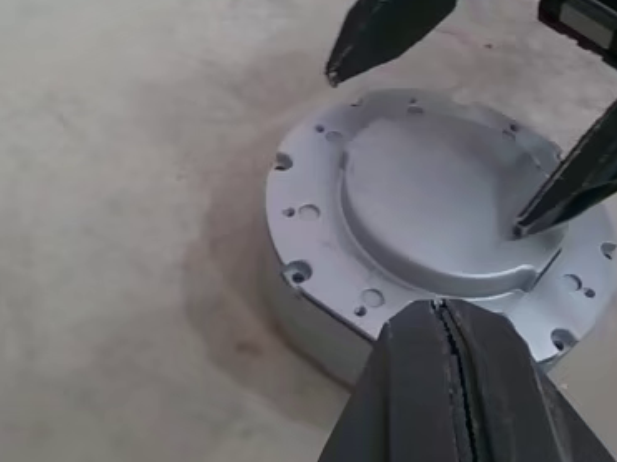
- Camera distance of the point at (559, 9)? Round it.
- 18 cm
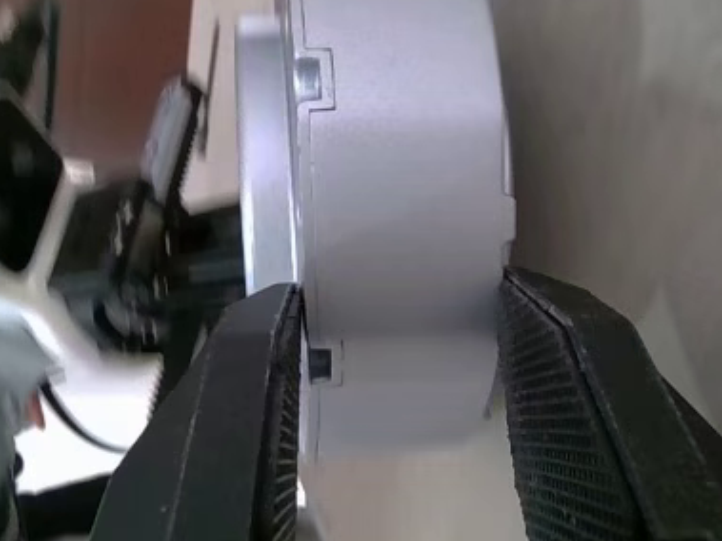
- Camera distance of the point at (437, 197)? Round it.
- 9 cm
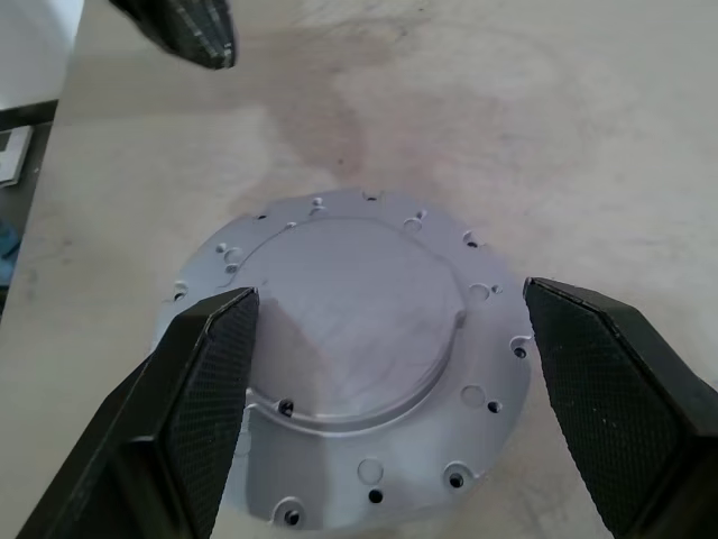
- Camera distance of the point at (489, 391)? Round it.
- 9 cm
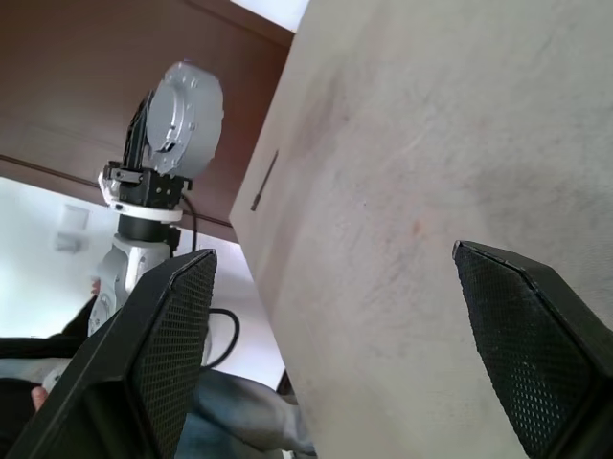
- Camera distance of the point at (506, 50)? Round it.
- 17 cm
